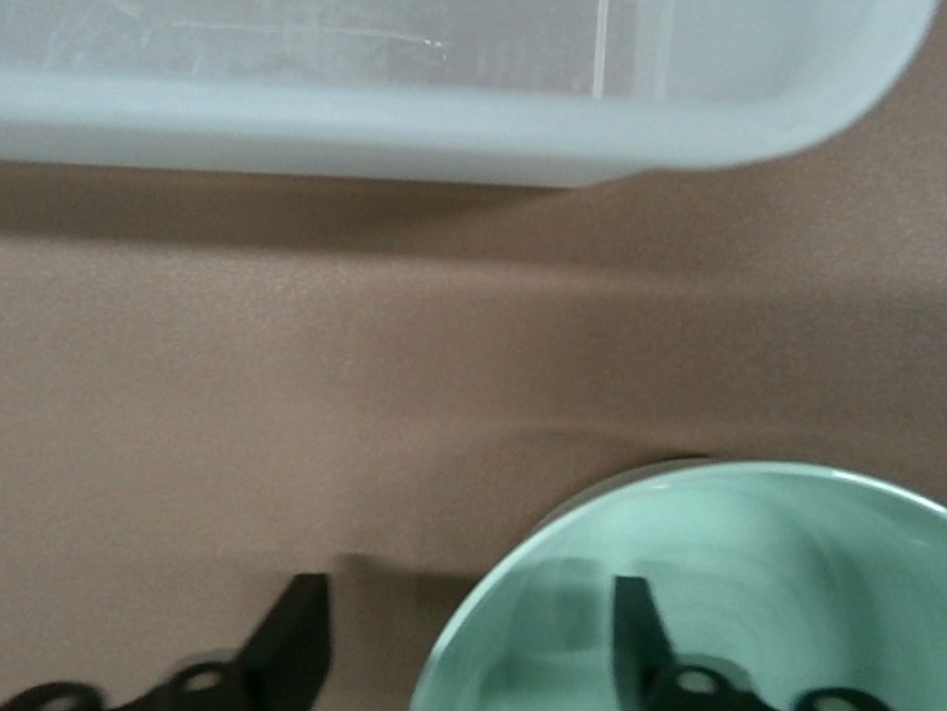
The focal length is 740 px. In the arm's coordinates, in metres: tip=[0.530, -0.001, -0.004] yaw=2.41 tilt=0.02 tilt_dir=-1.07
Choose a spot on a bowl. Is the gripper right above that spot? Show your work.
Bowl: pixel (792, 602)
Where the gripper would land: (468, 638)
Gap right in the picture ≈ 0.073 m
Gap up in the picture ≈ 0.007 m
Picture right, in the arm's axes = (cos(yaw), sin(yaw)) = (cos(2.41), sin(2.41)) = (-0.744, 0.668)
Picture up, in the arm's axes = (-sin(yaw), cos(yaw)) = (-0.668, -0.744)
Move = gap right × picture right + gap up × picture up = 0.073 × (-0.744, 0.668) + 0.007 × (-0.668, -0.744) = (-0.059, 0.044) m
New position = tip + move = (0.530, -0.001) + (-0.059, 0.044) = (0.471, 0.043) m
Length of the move = √((-0.059)² + 0.044²) = 0.074 m
Lined up (within 0.02 m)? 0.074 ≥ 0.02, so no
